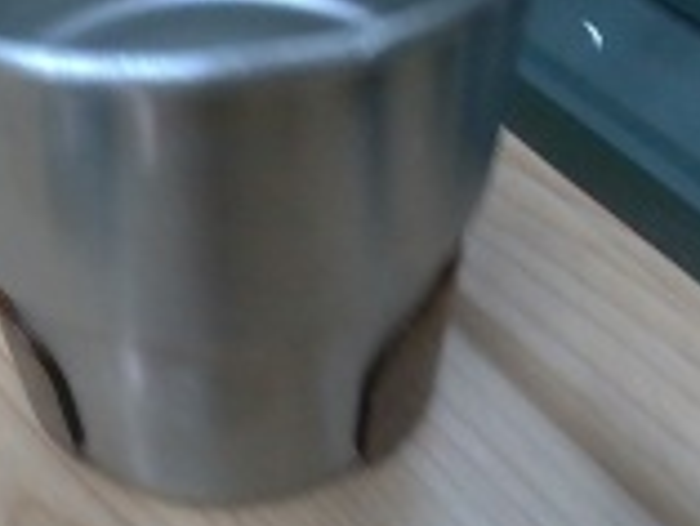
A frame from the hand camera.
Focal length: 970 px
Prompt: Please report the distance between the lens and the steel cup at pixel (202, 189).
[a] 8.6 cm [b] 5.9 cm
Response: a

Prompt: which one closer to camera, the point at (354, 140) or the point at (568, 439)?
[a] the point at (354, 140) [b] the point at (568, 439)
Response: a

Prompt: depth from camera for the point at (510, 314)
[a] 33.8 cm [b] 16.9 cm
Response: b

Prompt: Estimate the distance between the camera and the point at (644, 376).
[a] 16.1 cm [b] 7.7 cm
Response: a

